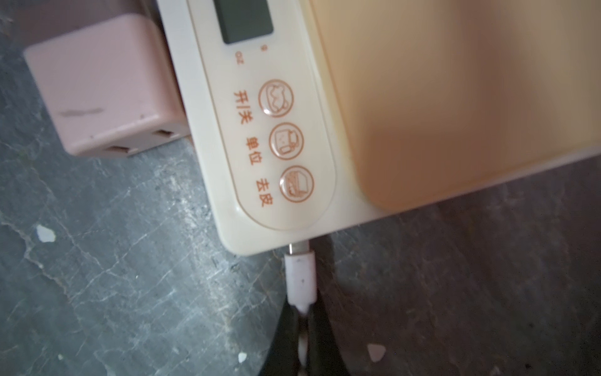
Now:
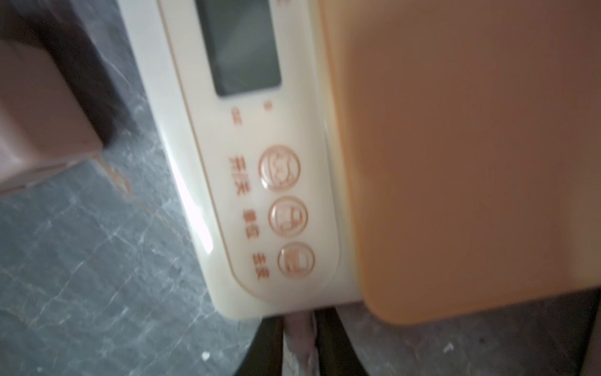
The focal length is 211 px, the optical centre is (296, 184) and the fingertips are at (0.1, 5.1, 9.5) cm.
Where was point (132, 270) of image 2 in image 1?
[191, 248]
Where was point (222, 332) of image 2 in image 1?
[265, 329]
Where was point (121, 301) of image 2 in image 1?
[171, 281]
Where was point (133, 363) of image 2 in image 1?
[163, 359]
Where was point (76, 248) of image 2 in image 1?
[145, 219]
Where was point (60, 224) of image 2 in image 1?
[137, 194]
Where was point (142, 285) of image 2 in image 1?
[197, 265]
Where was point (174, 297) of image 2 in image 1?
[224, 283]
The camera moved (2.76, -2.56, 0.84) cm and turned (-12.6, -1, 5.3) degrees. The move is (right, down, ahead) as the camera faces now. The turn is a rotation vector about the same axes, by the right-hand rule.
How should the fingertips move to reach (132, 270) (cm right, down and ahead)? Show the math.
Same point in image 1: (191, 248)
Lens distortion: small
Without the rotation = (191, 248) rotated by (12.6, 1, -5.3) degrees = (204, 208)
Disparity in x = 204 - 132 = 72 px
Pixels from centre = 204 - 296 = -92 px
Depth = (focal length * move right - pixels from centre * move ahead) / disparity = (211 * 2.76 - (-92) * 0.84) / 72 = (582.36 - (-77.28)) / 72 = 659.64 / 72 = 9.2 cm
Right of the camera: about -7.2 cm
Down from the camera: about 3.5 cm
Offset = (right, down, depth) - fingertips = (-7.2, 3.5, 9.2) - (0.1, 5.1, 9.5) = (-7.3, -1.6, -0.3) cm
Would the fingertips close on that exact spot? no
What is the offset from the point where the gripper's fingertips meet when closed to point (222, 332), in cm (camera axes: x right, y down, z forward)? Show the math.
Same point in image 1: (265, 329)
Lens distortion: small
Without the rotation = (265, 329) rotated by (12.6, 1, -5.3) degrees = (282, 270)
Disparity in y = 270 - 332 = -62 px
Pixels from centre = 270 - 184 = 86 px
Depth = (focal length * move down - pixels from centre * move ahead) / disparity = (211 * (-2.56) - 86 * 0.84) / (-62) = (-540.16 - 72.24) / (-62) = -612.4 / (-62) = 9.9 cm
Right of the camera: about -3.5 cm
Down from the camera: about 6.5 cm
Offset = (right, down, depth) - fingertips = (-3.5, 6.5, 9.9) - (0.1, 5.1, 9.5) = (-3.6, 1.4, 0.4) cm
Would the fingertips close on that exact spot? maybe
